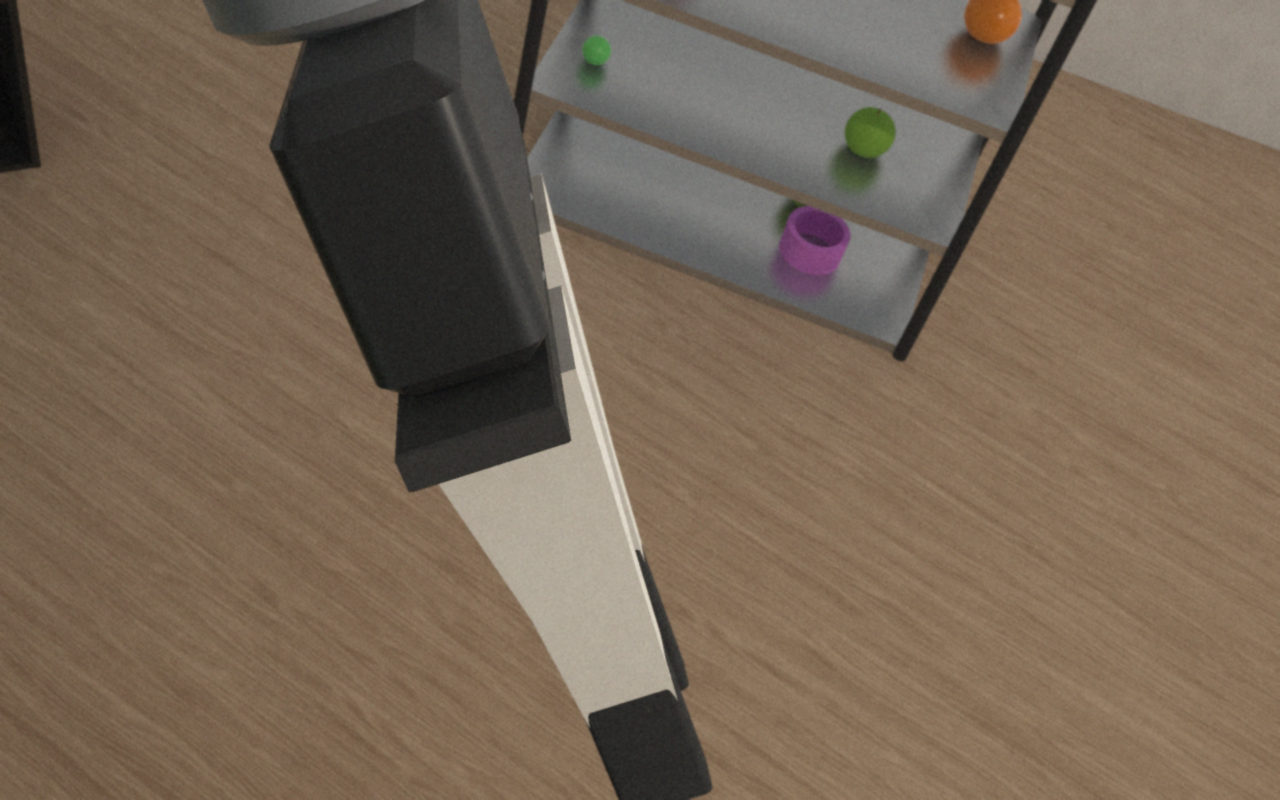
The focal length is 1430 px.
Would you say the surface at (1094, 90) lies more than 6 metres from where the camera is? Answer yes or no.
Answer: No.
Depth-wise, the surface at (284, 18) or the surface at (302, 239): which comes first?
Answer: the surface at (284, 18)
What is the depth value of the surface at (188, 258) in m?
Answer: 1.91 metres.
